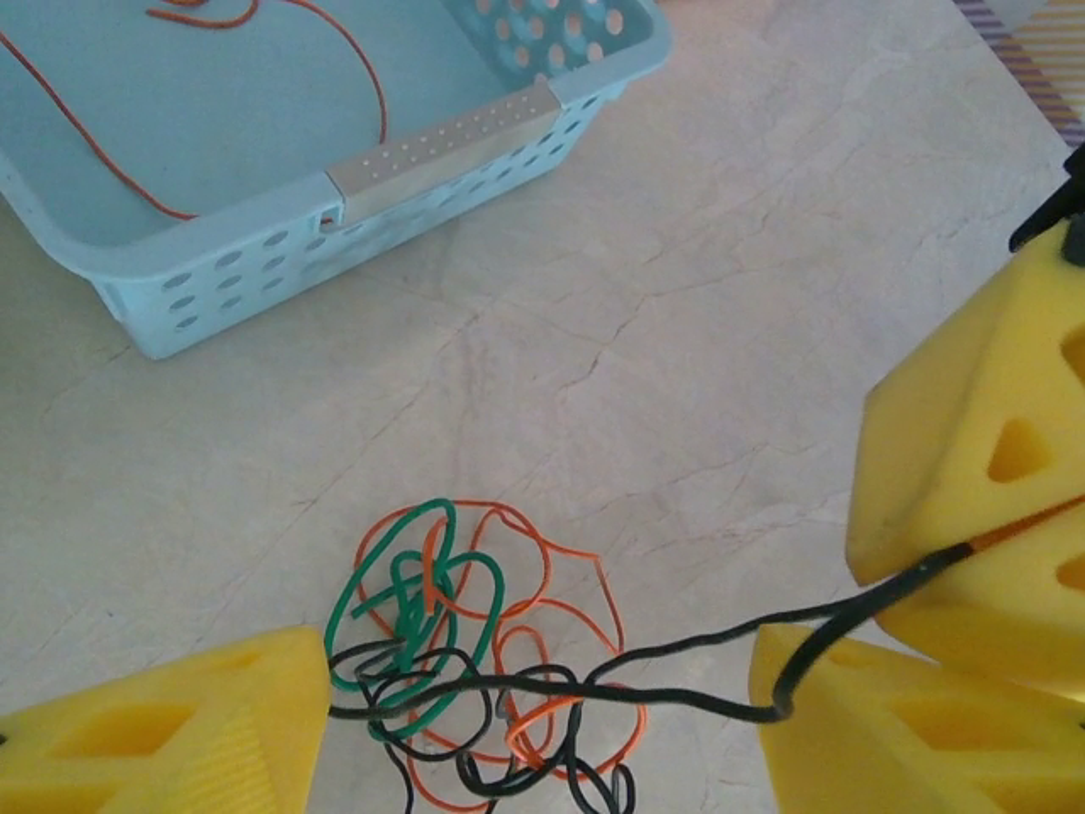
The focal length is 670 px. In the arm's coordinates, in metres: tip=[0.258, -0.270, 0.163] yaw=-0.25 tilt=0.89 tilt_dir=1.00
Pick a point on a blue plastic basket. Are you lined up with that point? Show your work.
Blue plastic basket: pixel (246, 126)
Spot straight below the gripper: (381, 666)
Error right in the image ≈ -0.069 m
Error up in the image ≈ 0.194 m
Image right, in the arm's axes = (cos(yaw), sin(yaw)) = (cos(-0.25), sin(-0.25)) = (0.969, -0.247)
Image up, in the arm's axes = (-sin(yaw), cos(yaw)) = (0.247, 0.969)
Move = error right * image right + error up * image up = -0.069 * (0.969, -0.247) + 0.194 * (0.247, 0.969) = (-0.019, 0.205) m
New position = tip + move = (0.258, -0.270) + (-0.019, 0.205) = (0.239, -0.065) m
Length of the move = sqrt((-0.019)^2 + 0.205^2) = 0.206 m
Lined up (within 0.02 m)? 0.206 >= 0.02, so no
